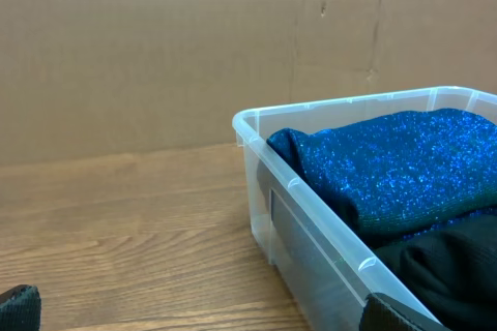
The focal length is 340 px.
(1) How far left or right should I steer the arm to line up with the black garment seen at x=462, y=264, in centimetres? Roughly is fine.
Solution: 12 right
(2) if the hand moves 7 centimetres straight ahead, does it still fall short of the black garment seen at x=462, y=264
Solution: No
